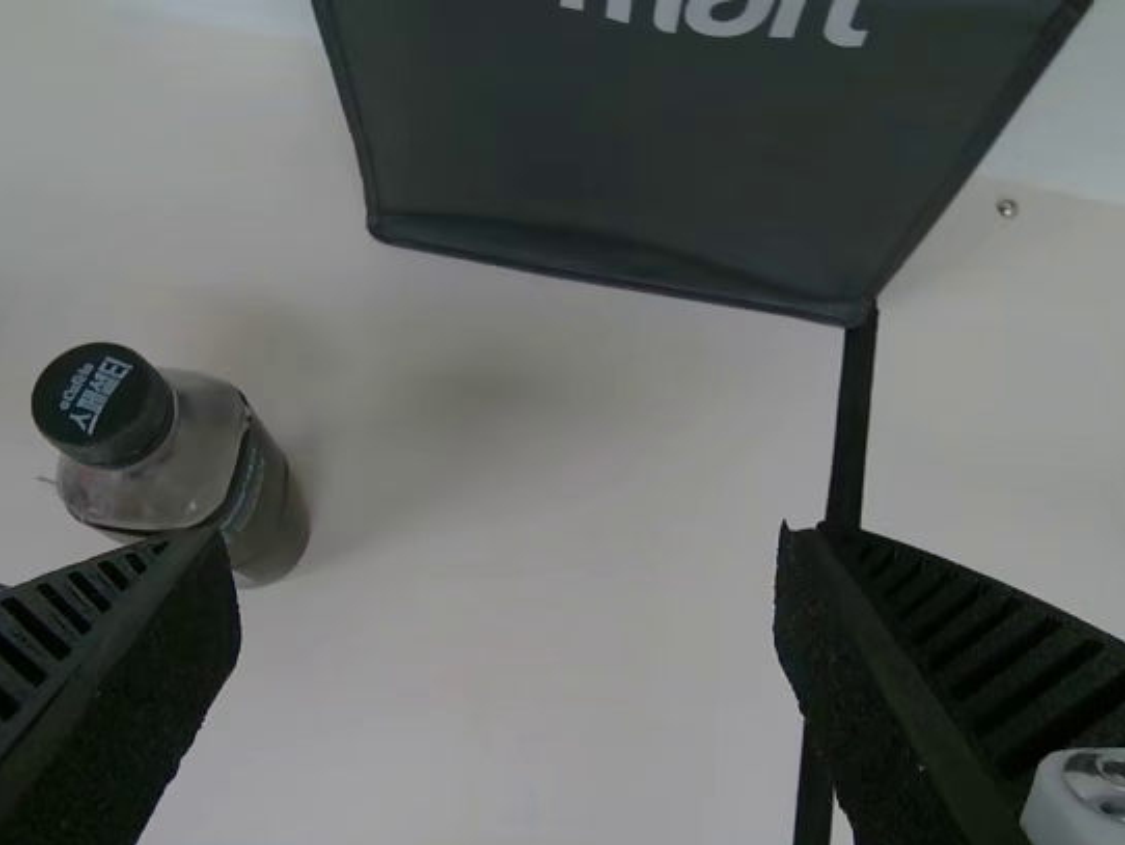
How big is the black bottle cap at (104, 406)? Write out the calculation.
Physical size ≈ 4.2 cm
Edges: (58, 360), (150, 452)
Apparent size = √((150 - 58)² + (452 - 360)²) = 130 px
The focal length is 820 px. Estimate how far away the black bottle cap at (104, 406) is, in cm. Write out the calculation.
Depth = focal length · physical size / apparent size = 820 · 4.2 / 130 = 26.5 cm
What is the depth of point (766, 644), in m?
0.414
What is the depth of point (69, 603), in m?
0.092
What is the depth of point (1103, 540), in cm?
44.4
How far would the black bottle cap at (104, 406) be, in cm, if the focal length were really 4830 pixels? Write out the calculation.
Depth = focal length · physical size / apparent size = 4830 · 4.2 / 130 = 156.0 cm
